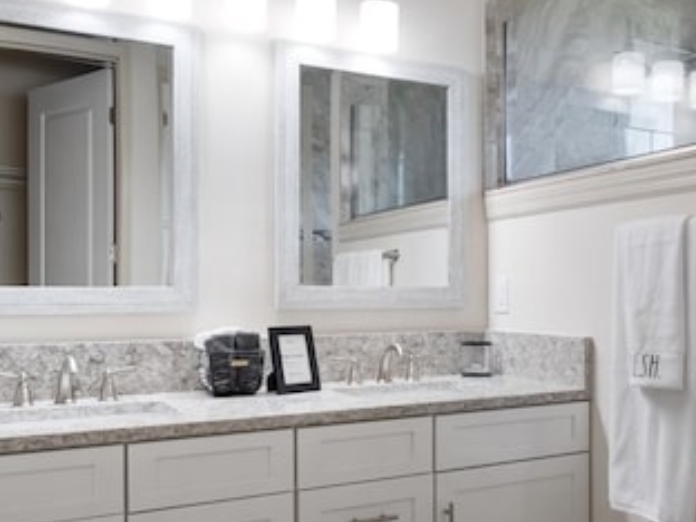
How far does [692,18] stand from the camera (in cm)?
230

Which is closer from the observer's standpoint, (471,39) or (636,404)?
(636,404)

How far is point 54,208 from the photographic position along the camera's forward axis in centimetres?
230

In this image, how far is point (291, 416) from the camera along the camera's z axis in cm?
192

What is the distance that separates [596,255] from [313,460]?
1031mm

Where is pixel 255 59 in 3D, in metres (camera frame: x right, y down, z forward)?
(-0.27, -0.61, 2.53)

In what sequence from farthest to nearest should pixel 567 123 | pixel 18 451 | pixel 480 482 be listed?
pixel 567 123, pixel 480 482, pixel 18 451

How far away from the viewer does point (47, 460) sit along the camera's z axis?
172 centimetres

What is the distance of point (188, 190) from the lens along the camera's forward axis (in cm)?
242

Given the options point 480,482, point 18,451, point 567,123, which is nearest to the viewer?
point 18,451

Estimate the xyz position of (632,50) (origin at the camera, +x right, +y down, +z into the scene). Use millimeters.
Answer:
(907, -672, 2477)

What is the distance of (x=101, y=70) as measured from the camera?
237 centimetres

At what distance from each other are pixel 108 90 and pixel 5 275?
22.8 inches

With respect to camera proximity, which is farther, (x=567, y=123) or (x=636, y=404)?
(x=567, y=123)

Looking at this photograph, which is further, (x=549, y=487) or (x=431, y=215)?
(x=431, y=215)

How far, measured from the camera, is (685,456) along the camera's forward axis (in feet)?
6.03

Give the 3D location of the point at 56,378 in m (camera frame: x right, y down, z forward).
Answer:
(-0.76, 0.31, 2.22)

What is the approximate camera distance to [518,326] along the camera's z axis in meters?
2.64

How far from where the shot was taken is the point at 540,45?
2726 millimetres

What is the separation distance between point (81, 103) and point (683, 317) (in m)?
1.72

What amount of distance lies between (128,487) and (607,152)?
1609 millimetres

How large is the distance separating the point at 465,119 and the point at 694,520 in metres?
1.55

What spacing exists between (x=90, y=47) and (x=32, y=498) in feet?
4.12
